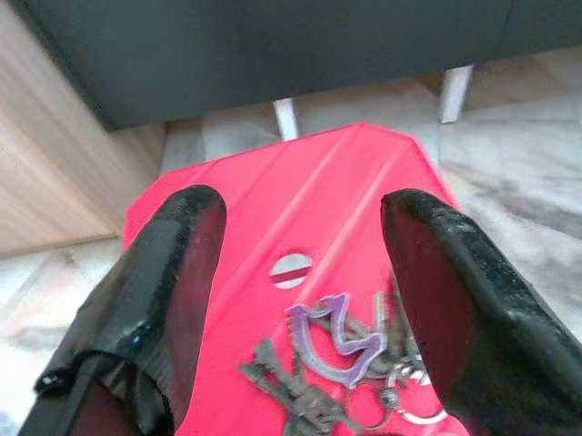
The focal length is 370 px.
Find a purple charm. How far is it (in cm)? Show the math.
Location: (300, 313)
Edges: (308, 308), (364, 372)
Apparent span = sqrt((364 - 308)^2 + (372 - 308)^2) = 85 px
Physical span ≈ 4.7 cm
Depth = focal length * physical span / apparent span = 370 * 4.7 / 85 = 20.5 cm
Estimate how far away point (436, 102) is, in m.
0.938
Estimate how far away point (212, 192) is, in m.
0.092
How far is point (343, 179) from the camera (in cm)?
27.5
